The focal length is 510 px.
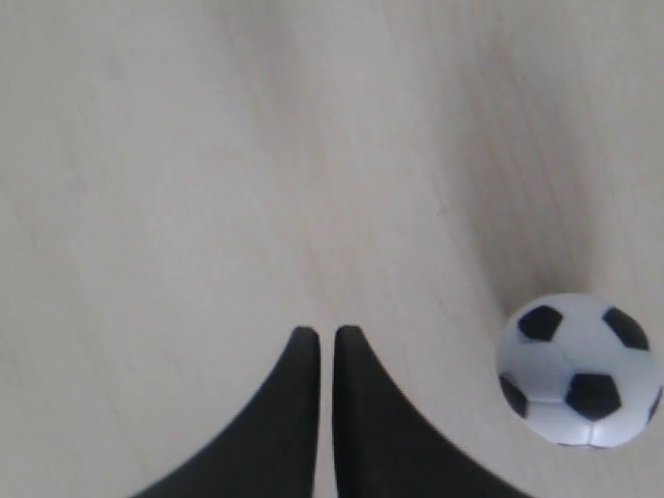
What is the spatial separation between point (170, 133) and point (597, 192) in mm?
115

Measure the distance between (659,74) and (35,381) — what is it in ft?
0.657

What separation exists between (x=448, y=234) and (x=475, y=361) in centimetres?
3.6

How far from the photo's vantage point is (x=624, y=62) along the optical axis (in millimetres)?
123

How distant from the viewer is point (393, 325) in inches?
5.67

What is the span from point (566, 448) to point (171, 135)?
0.140 metres

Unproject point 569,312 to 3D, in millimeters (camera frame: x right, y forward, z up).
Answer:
(51, 110, -18)

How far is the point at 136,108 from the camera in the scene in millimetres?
146

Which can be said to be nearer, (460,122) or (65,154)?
(460,122)

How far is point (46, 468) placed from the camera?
0.174 meters

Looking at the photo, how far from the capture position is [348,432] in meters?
0.075

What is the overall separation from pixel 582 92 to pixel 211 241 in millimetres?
106

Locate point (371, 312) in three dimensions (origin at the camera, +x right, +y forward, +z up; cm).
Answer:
(1.2, 14.4, -2.4)

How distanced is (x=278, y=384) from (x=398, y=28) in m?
0.092

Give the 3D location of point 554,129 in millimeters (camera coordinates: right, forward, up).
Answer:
(56, 128, 24)

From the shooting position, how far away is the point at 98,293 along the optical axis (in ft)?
0.522

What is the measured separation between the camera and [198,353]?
0.156 m

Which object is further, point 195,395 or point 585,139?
point 195,395

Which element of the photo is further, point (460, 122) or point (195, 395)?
point (195, 395)

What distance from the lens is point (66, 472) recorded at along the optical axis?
0.173 metres

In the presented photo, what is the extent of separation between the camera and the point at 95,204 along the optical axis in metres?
0.154
